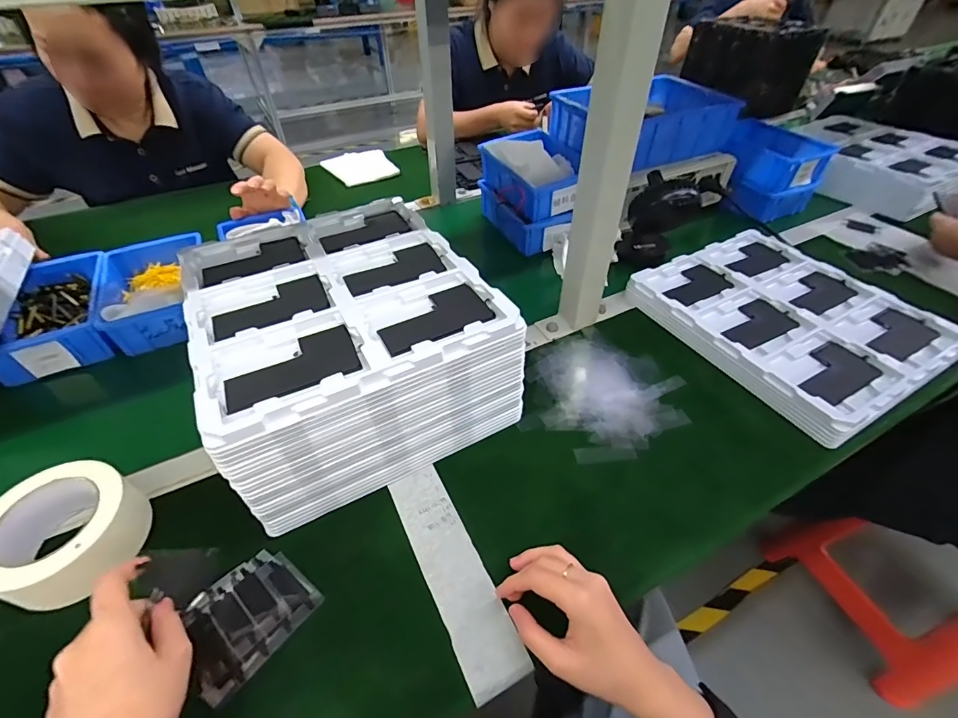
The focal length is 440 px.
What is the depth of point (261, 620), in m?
0.352
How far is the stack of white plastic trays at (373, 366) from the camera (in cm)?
49.3
